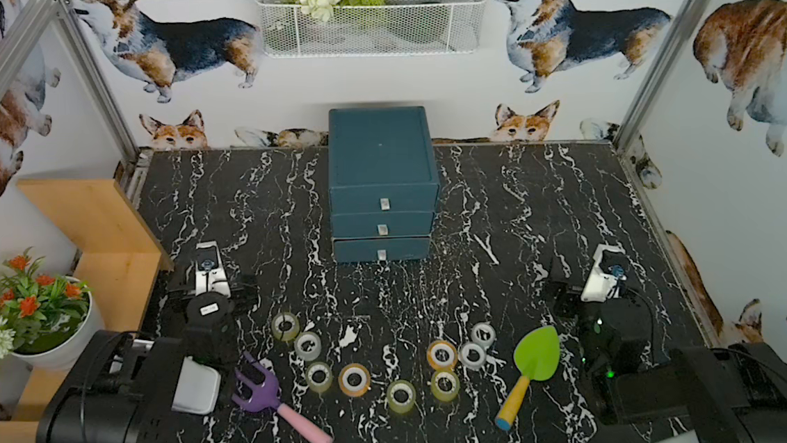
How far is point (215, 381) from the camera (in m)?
0.680
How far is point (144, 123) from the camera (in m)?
1.213
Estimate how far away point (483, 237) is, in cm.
107.8
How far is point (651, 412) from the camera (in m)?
0.615
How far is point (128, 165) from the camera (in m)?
1.255
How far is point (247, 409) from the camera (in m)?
0.855
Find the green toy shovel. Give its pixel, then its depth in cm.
(537, 355), 91.6 cm
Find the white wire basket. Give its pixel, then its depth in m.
(426, 11), 0.862 m
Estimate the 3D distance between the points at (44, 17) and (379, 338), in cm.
82.3
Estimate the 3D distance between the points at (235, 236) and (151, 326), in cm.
23.8
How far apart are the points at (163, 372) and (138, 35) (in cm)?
76.9
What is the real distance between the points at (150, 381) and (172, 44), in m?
0.762
